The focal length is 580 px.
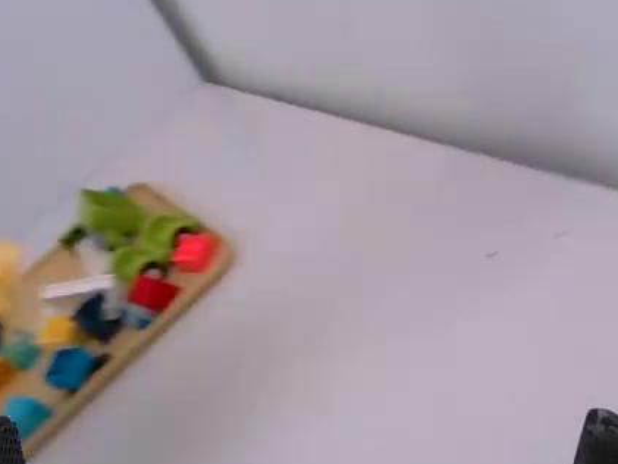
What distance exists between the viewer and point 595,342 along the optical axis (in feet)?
1.117

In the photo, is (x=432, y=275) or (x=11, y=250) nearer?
(x=11, y=250)

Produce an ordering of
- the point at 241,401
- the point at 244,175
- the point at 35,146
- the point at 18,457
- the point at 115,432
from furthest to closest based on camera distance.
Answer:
the point at 35,146 > the point at 244,175 > the point at 115,432 > the point at 241,401 > the point at 18,457

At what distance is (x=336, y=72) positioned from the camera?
0.620 m

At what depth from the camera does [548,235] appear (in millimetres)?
410

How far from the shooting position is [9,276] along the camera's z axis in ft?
0.817

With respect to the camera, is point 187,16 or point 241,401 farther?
point 187,16

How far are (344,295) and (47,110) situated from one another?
542 millimetres

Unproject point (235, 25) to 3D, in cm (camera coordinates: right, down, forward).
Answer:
(-9.2, -25.7, 71.5)

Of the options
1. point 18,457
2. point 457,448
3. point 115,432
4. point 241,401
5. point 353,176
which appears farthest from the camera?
point 353,176

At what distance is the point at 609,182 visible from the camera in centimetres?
44.2

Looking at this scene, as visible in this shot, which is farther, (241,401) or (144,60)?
(144,60)

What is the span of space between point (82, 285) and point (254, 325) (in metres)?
0.193

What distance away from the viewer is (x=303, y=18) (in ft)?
1.944

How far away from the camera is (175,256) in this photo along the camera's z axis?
555 mm

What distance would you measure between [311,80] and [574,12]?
14.03 inches

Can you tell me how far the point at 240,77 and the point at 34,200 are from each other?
13.31 inches

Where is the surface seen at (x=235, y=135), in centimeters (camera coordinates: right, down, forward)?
(-9.3, -12.1, 72.6)

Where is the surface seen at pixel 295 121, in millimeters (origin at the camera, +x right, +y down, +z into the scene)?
(-16, -132, 685)

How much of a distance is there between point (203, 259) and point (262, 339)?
0.410 ft

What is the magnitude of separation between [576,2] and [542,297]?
7.28 inches

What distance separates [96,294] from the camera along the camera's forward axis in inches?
21.30

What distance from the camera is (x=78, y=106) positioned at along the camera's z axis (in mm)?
795
